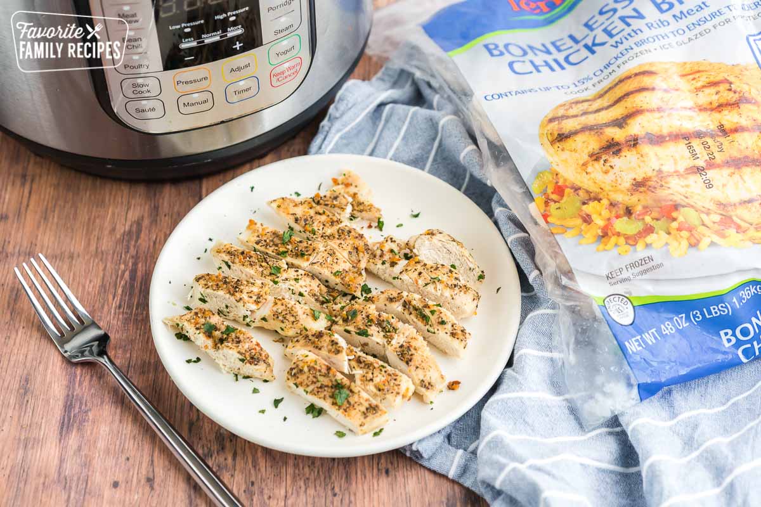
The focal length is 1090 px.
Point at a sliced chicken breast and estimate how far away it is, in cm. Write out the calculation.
Position in the image: (254, 305)
Endpoints: (193, 286), (326, 327)
Span in pixels = sqrt((326 - 193)**2 + (327 - 286)**2) = 139 px
Real span ~ 7.9 cm
Depth = focal length * real span / span in pixels = 1090 * 7.9 / 139 = 61.9 cm
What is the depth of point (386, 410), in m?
0.576
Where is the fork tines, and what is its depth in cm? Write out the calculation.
Position in the image: (51, 307)
Endpoints: (25, 262), (75, 331)
Span in pixels = sqrt((75 - 25)**2 + (331 - 262)**2) = 85 px
Real span ~ 4.9 cm
Depth = focal length * real span / span in pixels = 1090 * 4.9 / 85 = 62.8 cm
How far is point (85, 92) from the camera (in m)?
0.609
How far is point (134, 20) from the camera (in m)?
0.570
